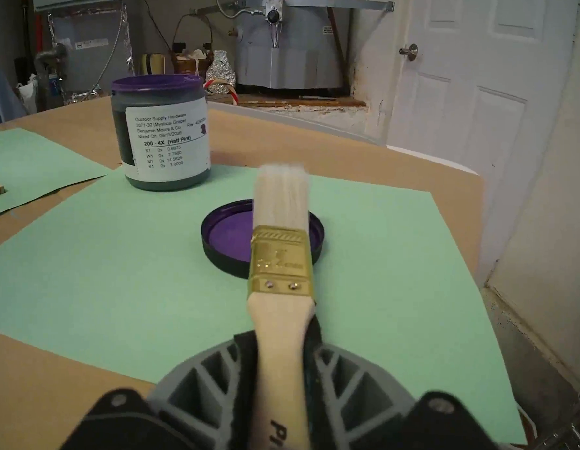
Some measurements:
### Which is further into the scene, the upturned black jar lid near (222, 235) or pixel (96, 173)?
Pixel (96, 173)

### What's the depth of pixel (531, 333) in this frame?
841 millimetres

### How far away from the viewer does pixel (492, 38) sit?
941 millimetres

### For pixel (320, 154) and pixel (94, 269), whose distance to the camera is larger?
Pixel (320, 154)

### What's the depth to pixel (52, 228)?
189 millimetres

### Camera-to-pixel (509, 226) range?
947 millimetres

